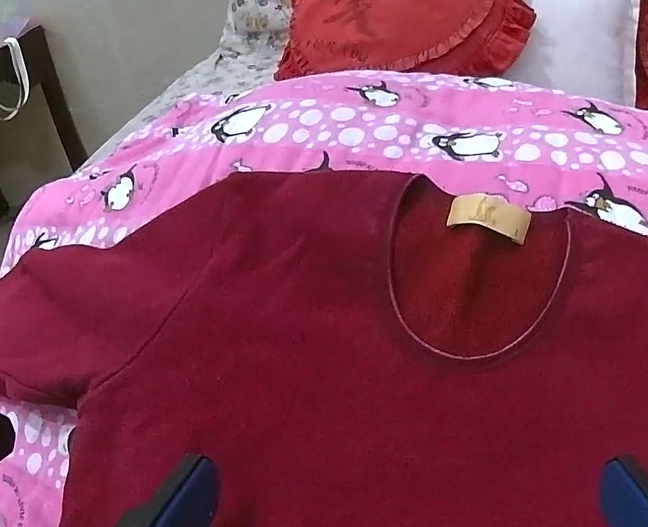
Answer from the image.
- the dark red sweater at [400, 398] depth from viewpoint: 20.5 cm
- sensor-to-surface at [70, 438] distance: 24.0 cm
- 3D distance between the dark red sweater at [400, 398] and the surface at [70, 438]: 20.7 cm
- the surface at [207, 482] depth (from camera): 9.9 cm
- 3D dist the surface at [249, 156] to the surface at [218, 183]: 5.4 cm
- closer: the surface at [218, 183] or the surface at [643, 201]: the surface at [643, 201]
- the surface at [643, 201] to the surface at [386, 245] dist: 16.3 cm
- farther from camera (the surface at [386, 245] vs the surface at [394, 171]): the surface at [394, 171]
